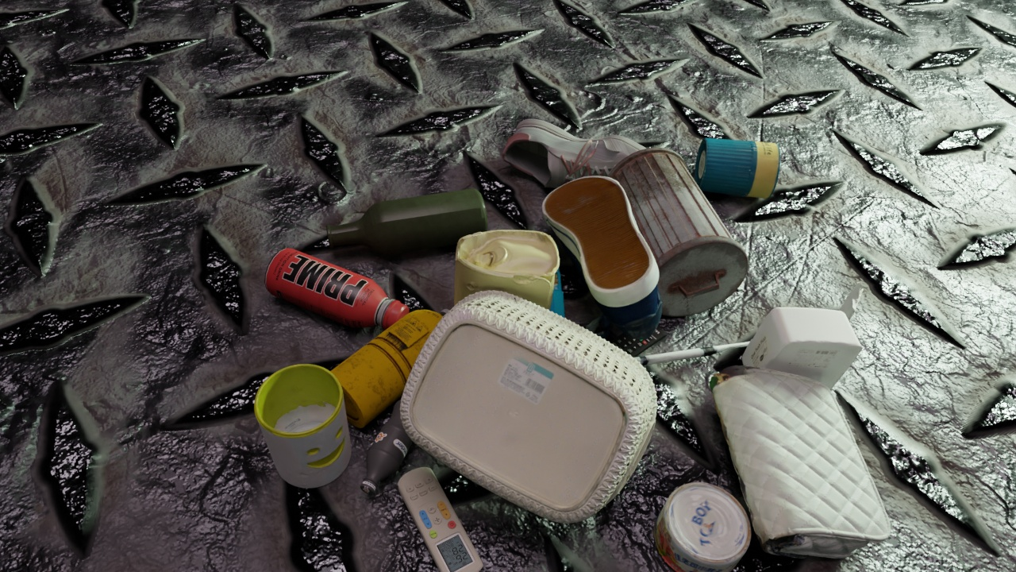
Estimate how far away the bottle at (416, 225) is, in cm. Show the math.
Opposite edges: (328, 237), (486, 213)
Actual span ≈ 21.1 cm
Span in the image = √((486 - 328)² + (237 - 213)²) = 160 px
Focal length ≈ 730 px
Distance = focal length · actual span / span in the image = 730 · 21.1 / 160 = 96.3 cm
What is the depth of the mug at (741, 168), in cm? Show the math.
Opposite edges: (695, 168), (779, 168)
Actual span ≈ 12.7 cm
Span in the image = 779 - 695 = 84 px
Distance = focal length · actual span / span in the image = 730 · 12.7 / 84 = 110.4 cm
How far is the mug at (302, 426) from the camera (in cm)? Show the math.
Opposite edges: (302, 364), (302, 488)
Actual span ≈ 12.4 cm
Span in the image = 488 - 364 = 124 px
Distance = focal length · actual span / span in the image = 730 · 12.4 / 124 = 73.0 cm
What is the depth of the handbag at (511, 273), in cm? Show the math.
Opposite edges: (454, 274), (560, 274)
Actual span ≈ 11.8 cm
Span in the image = 560 - 454 = 106 px
Distance = focal length · actual span / span in the image = 730 · 11.8 / 106 = 81.3 cm
